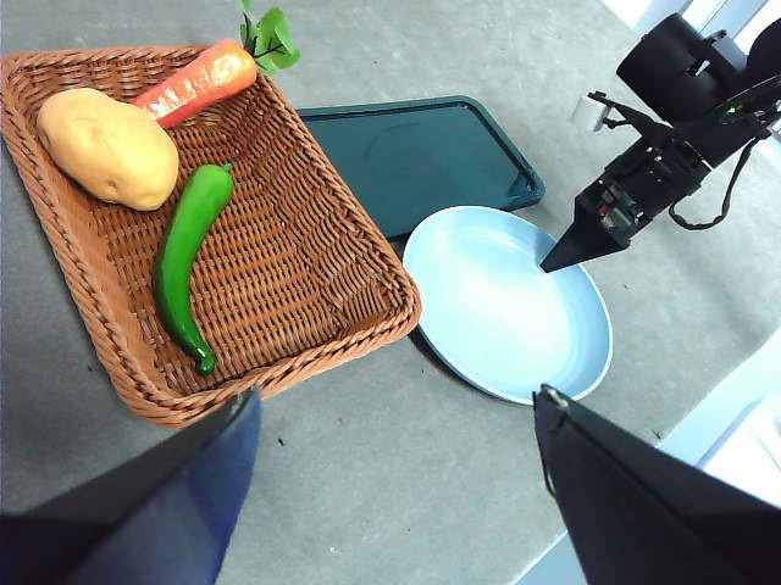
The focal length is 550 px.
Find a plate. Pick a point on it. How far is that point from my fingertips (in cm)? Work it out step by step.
Where the fingertips would meet: pixel (399, 405), depth ≈ 13.3 cm
Plate: pixel (500, 306), depth ≈ 49.1 cm
Ahead = object depth − fingertip depth = 49.1 − 13.3 = 35.8 cm
Right of the fingertips ≈ 9.0 cm
Down from the fingertips ≈ -1.5 cm
Total distance = √(ahead² + right² + down²) = √(35.8² + 9.0² + (-1.5)²) = 36.9 cm
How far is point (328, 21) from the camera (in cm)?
64.9
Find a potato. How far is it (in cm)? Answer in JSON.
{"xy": [107, 149], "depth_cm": 35.1}
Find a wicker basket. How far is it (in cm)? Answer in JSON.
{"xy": [355, 261], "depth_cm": 40.6}
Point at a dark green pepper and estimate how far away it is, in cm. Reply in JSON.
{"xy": [184, 261], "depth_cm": 36.6}
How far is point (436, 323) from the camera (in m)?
0.452
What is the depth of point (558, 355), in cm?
48.2
